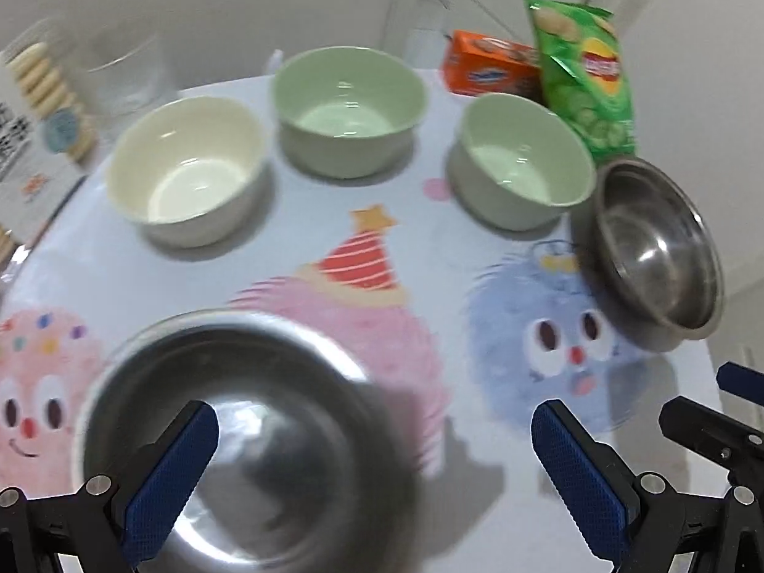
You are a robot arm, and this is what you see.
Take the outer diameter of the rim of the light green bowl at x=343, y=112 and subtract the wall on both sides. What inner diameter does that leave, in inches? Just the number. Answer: 4
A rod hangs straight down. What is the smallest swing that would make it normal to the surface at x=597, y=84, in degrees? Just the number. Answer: 29
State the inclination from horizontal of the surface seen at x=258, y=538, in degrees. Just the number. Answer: 3
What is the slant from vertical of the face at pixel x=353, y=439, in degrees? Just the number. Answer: 23
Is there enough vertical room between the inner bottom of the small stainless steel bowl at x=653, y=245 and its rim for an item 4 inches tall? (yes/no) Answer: no
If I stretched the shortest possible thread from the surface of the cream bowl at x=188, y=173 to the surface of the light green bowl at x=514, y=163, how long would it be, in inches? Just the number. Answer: 5
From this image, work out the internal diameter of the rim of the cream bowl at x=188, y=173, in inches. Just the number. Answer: 4
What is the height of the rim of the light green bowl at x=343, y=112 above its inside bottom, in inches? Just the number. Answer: 2
